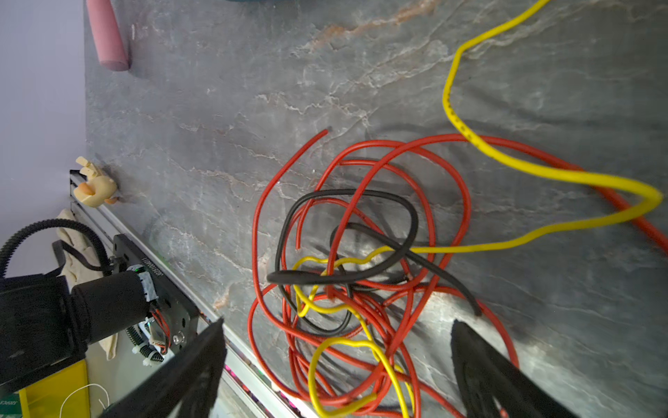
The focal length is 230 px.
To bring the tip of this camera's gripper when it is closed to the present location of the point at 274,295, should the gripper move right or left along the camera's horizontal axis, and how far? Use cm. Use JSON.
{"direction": "left", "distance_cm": 5.1}

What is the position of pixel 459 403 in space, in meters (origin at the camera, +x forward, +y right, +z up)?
(0.128, 0.066, -0.103)

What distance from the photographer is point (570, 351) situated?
0.102 m

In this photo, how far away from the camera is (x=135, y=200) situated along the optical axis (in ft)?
1.027

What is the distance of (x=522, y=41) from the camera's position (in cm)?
10.0

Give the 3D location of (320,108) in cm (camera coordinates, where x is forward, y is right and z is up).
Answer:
(15.4, -1.1, 5.7)

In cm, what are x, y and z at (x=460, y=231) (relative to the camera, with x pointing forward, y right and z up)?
(11.7, 6.1, -1.4)

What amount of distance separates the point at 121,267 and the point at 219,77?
0.290 metres

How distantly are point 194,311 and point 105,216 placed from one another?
26.1 centimetres

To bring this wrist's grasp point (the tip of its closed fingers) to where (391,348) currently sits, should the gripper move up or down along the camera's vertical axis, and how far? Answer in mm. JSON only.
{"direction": "down", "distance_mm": 19}

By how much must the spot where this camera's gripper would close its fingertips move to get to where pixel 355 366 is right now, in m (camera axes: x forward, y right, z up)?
(0.066, 0.013, -0.056)

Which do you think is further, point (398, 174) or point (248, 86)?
point (248, 86)

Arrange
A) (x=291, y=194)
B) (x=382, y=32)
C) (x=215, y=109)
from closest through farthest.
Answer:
(x=382, y=32) < (x=291, y=194) < (x=215, y=109)

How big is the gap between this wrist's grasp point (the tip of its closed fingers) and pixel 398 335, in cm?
4.3

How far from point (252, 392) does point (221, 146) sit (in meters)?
0.220

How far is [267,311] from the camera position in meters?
0.141

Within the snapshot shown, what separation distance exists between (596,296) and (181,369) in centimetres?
15.8

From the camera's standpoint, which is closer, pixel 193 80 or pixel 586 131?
pixel 586 131

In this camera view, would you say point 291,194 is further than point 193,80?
No

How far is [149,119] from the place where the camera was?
0.892ft

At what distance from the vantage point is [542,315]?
0.106 m

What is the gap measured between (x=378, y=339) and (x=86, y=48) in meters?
0.532

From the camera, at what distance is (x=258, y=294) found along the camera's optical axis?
142 mm

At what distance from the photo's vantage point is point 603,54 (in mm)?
89

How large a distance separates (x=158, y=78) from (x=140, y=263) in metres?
0.213

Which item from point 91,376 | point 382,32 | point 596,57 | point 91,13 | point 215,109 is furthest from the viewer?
point 91,376

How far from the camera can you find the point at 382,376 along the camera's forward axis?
137 millimetres
